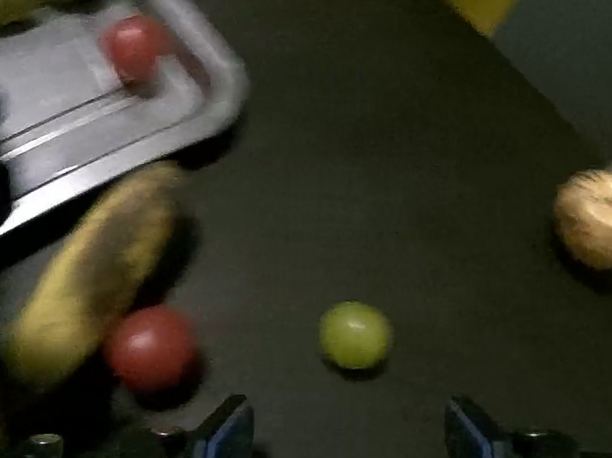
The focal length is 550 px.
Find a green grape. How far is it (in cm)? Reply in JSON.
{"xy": [355, 334], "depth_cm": 20.2}
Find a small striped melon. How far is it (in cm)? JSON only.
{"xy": [605, 219], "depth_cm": 26.0}
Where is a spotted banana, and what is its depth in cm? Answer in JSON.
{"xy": [102, 270], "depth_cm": 16.9}
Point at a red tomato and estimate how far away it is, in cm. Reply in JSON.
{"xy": [151, 347], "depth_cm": 16.8}
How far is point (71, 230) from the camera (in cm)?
19.9
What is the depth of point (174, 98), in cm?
24.2
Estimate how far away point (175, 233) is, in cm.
21.6
